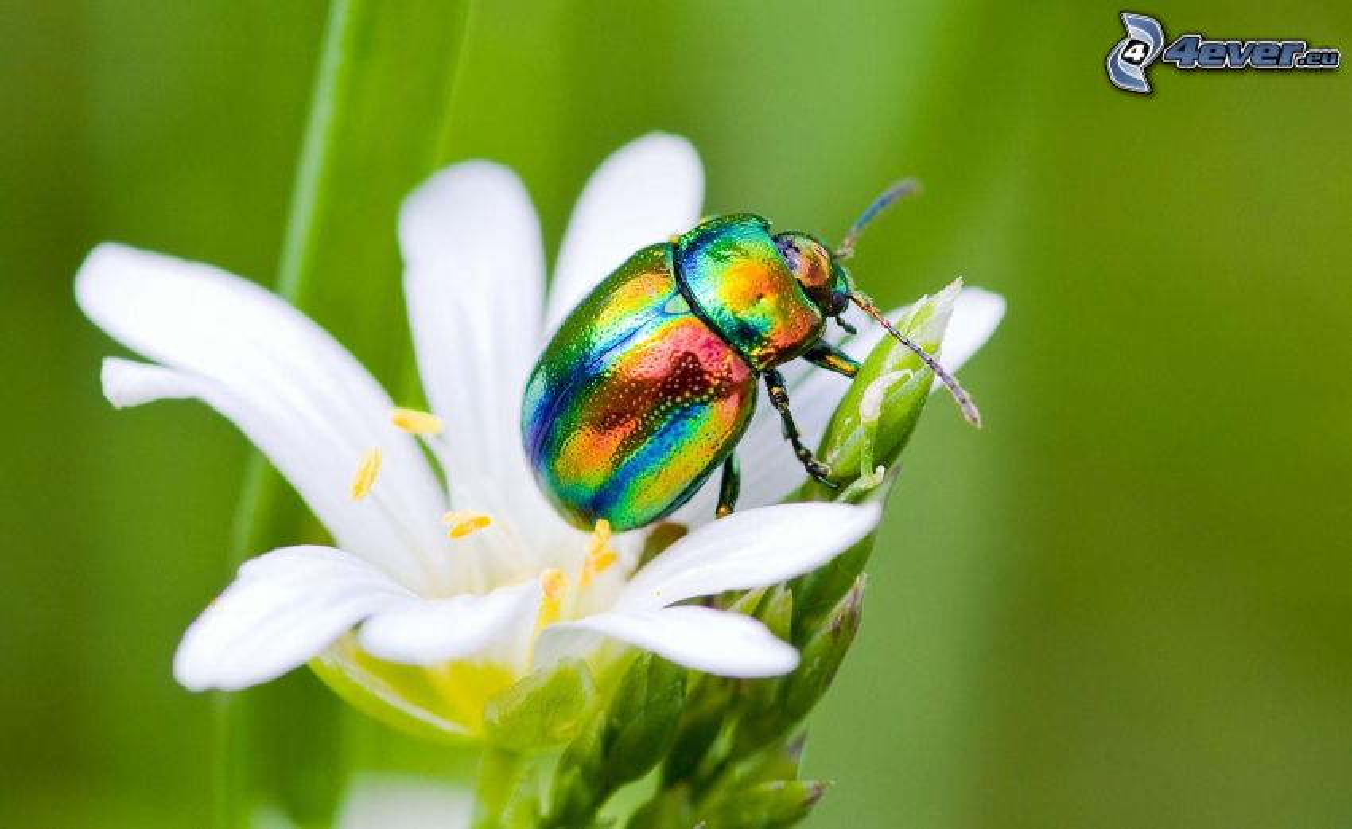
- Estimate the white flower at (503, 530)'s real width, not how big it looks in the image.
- Roughly 15 mm
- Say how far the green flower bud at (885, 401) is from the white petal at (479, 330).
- Roughly 11 mm
